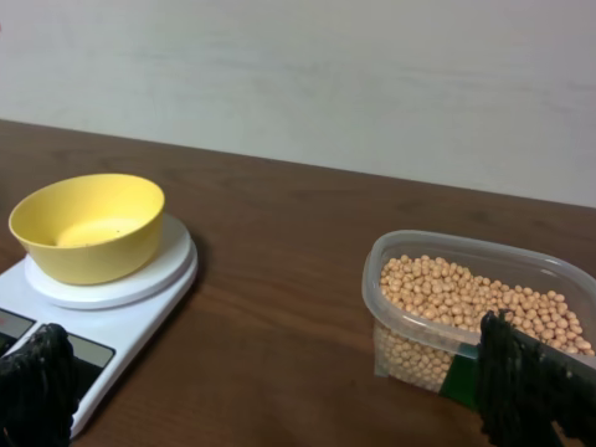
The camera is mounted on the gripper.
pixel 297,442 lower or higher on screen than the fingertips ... lower
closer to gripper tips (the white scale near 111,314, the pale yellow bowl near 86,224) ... the white scale
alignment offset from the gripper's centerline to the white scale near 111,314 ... 121 mm to the left and 121 mm down
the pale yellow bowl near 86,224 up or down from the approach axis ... down
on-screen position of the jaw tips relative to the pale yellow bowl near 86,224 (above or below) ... below
